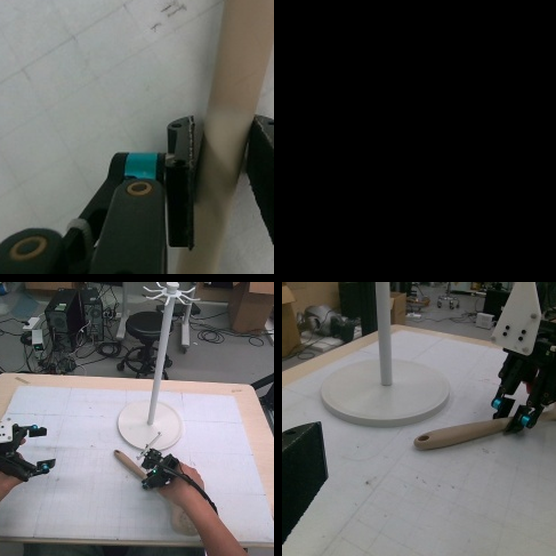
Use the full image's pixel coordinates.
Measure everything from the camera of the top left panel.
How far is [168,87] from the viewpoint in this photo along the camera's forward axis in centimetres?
10.8

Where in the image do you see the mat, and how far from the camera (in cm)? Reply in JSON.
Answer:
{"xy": [8, 70], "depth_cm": 12.5}

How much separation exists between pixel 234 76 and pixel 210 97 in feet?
0.036

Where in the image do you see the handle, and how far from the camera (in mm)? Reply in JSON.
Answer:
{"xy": [243, 50], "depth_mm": 76}

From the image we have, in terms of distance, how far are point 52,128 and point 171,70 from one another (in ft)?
0.165

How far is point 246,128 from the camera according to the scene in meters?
0.083

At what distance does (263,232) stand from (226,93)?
0.176 ft

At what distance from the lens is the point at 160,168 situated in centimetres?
6.9

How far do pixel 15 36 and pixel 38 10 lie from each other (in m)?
0.014

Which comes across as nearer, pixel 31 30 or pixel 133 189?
pixel 133 189

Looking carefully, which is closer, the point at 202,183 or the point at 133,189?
the point at 133,189

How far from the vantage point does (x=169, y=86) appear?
0.108 m

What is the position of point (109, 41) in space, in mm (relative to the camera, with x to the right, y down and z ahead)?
(-10, -37, 115)

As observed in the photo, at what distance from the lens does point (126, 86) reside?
112mm

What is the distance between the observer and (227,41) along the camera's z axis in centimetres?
7.8

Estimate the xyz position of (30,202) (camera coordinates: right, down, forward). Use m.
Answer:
(-0.039, 0.025, 0.120)

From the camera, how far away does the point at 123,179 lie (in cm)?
7.0

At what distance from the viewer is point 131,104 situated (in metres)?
0.112

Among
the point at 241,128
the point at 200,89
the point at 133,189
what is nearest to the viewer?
the point at 133,189
